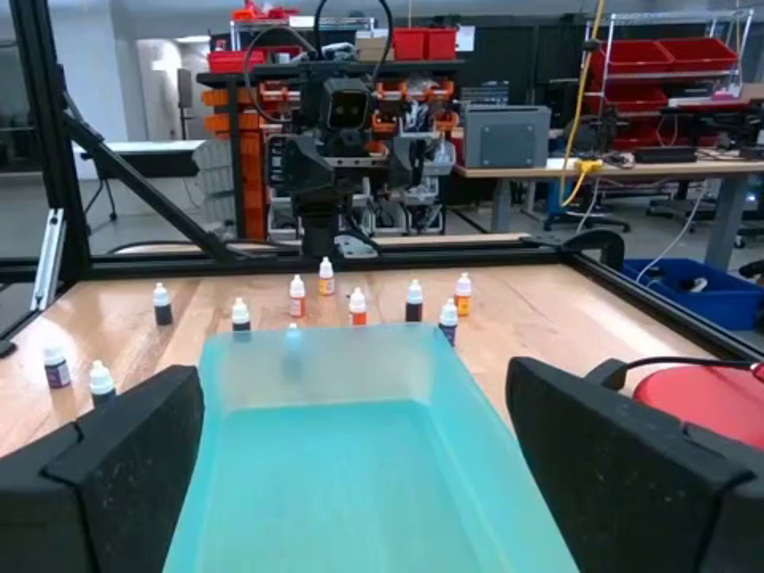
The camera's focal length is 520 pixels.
[request] Quick one: fingertip distance to the red-based desk lamp?
[A] 389 millimetres
[B] 626 millimetres
[reply] A
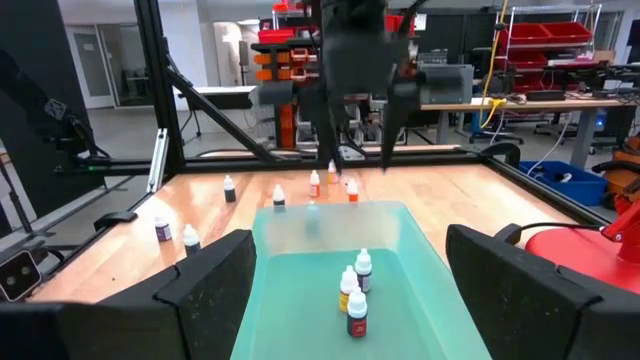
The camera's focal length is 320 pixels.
[request] Quick one: fingertip distance to the white cap @ <190, 235>?
[A] 172 millimetres
[B] 86 millimetres
[C] 43 millimetres
[D] 345 millimetres
[reply] D
